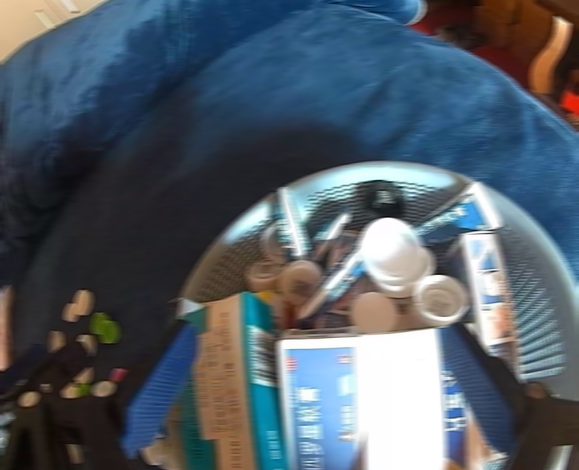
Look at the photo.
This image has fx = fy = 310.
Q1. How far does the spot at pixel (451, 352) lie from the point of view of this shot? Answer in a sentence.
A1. Seen from the camera, the spot at pixel (451, 352) lies at a depth of 9.3 centimeters.

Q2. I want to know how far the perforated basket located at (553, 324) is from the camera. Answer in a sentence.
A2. Along the camera's viewing axis, the perforated basket located at (553, 324) is 10.7 centimeters out.

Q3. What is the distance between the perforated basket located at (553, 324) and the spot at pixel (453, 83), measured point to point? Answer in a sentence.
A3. The estimated distance from the spot at pixel (453, 83) to the perforated basket located at (553, 324) is 28.2 centimeters.

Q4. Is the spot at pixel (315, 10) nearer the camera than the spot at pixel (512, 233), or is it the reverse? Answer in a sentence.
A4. The nearer to the camera, of the spot at pixel (315, 10) and the spot at pixel (512, 233), is the spot at pixel (512, 233).

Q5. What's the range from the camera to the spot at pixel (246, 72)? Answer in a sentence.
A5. The spot at pixel (246, 72) lies at roughly 46.2 centimeters from the camera.

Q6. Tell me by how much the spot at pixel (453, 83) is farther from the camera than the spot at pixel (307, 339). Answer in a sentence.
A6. The depth gap between the spot at pixel (307, 339) and the farther spot at pixel (453, 83) is 14.7 centimeters.

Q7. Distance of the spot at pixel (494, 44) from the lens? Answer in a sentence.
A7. Along the camera's viewing axis, the spot at pixel (494, 44) is 90.9 centimeters out.

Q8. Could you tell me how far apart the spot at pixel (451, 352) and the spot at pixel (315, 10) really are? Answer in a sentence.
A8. distance from the spot at pixel (451, 352) to the spot at pixel (315, 10) is roughly 63.4 centimeters

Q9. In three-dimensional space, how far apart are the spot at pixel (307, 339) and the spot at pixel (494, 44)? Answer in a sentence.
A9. The vector from the spot at pixel (307, 339) to the spot at pixel (494, 44) has a length of 147.3 centimeters.

